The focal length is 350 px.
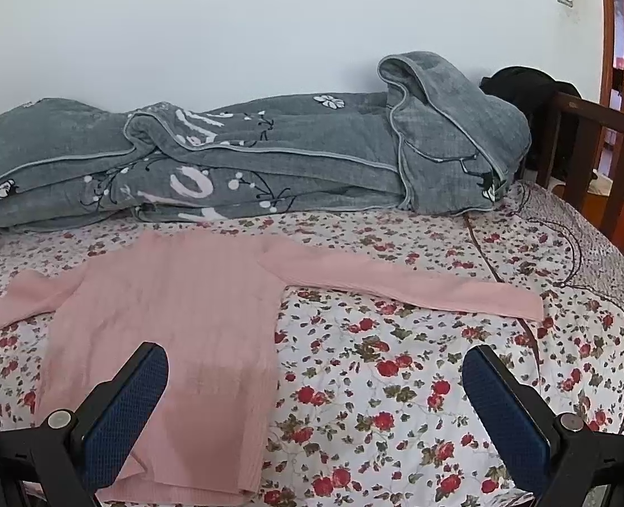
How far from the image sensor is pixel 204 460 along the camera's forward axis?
0.928 ft

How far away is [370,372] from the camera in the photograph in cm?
35.1

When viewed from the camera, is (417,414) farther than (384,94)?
No

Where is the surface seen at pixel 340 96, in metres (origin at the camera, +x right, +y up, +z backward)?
(0.079, 0.447, -0.915)

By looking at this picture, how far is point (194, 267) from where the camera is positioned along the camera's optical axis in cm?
55.4

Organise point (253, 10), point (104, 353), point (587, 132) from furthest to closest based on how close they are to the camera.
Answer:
point (253, 10), point (587, 132), point (104, 353)

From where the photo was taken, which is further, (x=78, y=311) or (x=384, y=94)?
(x=384, y=94)

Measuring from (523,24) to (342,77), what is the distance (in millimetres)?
704

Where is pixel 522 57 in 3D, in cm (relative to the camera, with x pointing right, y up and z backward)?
(72.9, 67.6, -89.3)

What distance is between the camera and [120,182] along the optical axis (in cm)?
67.0

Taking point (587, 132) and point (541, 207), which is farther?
point (541, 207)

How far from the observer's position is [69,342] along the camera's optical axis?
15.13 inches

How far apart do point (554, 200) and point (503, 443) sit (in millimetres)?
820

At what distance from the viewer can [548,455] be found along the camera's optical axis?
55mm

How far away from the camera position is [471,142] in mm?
648

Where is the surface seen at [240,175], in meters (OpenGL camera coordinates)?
(-0.149, 0.164, -0.703)

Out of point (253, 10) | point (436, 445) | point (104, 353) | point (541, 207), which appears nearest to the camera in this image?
point (436, 445)

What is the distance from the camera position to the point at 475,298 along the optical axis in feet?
1.47

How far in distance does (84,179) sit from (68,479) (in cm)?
80.8

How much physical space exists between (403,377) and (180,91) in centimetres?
96.3

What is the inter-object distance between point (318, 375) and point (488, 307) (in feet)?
0.83

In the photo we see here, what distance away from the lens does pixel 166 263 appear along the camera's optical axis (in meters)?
0.57

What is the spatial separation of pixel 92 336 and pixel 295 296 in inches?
11.61
